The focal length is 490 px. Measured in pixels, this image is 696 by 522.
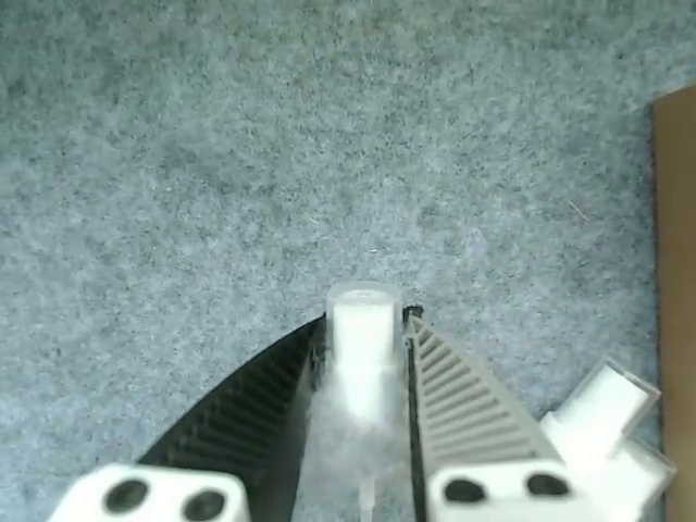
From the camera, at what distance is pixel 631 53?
138 millimetres

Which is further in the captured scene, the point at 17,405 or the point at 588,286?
the point at 17,405

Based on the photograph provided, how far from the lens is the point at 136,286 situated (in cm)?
16.8

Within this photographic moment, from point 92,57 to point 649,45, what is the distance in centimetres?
16.5

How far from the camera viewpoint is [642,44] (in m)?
0.137

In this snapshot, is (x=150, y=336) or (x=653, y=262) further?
(x=150, y=336)

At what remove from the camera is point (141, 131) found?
158 millimetres

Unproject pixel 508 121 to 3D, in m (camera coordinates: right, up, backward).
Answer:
(0.047, 0.041, -0.145)

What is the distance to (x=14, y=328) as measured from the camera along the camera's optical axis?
176 millimetres

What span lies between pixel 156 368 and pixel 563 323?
0.137 meters

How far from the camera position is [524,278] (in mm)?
152

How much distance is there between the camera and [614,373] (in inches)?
5.61

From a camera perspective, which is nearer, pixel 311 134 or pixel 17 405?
pixel 311 134

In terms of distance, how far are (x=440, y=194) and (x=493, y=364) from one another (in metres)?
0.057

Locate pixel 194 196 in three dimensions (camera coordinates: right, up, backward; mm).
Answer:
(-50, 21, -159)

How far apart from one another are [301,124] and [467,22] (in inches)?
2.20

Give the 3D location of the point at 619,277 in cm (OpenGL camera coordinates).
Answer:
(8.2, -0.5, -14.9)

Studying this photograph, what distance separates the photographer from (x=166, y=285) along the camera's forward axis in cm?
16.6

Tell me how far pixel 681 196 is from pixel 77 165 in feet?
0.589

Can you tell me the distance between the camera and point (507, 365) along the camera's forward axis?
15.8 cm

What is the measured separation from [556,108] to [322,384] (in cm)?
10.2
